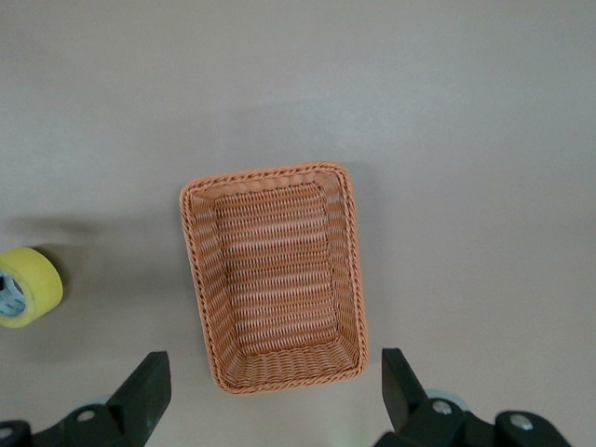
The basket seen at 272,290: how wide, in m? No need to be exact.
About 0.24m.
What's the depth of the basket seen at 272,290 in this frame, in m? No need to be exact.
About 0.59m.
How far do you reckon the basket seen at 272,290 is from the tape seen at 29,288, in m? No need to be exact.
About 0.35m.
